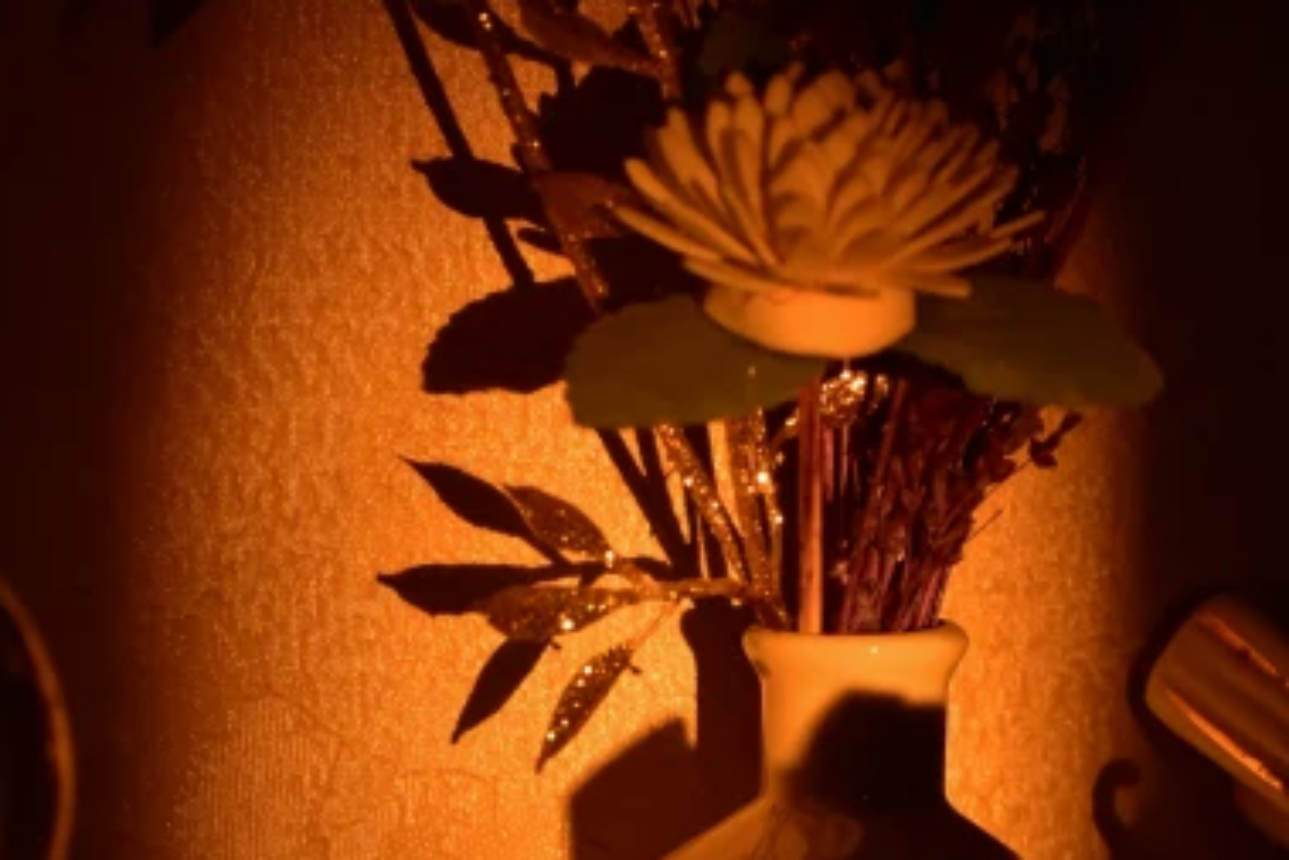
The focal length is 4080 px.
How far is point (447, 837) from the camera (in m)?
0.89
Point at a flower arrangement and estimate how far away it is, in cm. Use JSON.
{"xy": [732, 93], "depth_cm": 77.9}
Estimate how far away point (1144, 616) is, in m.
0.96
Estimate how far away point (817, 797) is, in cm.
83.8
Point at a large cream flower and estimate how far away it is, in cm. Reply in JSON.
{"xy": [821, 209], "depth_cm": 76.9}
